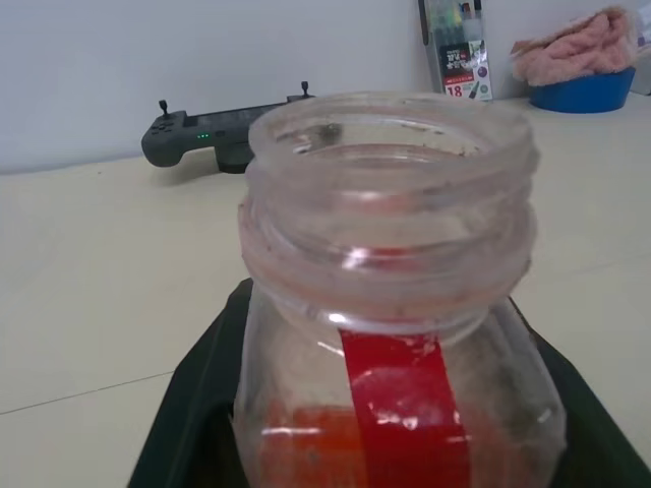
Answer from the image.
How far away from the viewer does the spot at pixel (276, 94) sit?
Around 535 millimeters
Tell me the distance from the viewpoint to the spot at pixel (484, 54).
Around 515 millimeters
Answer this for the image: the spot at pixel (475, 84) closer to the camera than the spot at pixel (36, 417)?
No
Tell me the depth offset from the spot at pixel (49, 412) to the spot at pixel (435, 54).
Around 308 millimeters
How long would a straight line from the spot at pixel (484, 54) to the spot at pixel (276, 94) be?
Around 276 millimeters
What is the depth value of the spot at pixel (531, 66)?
Around 538 millimeters
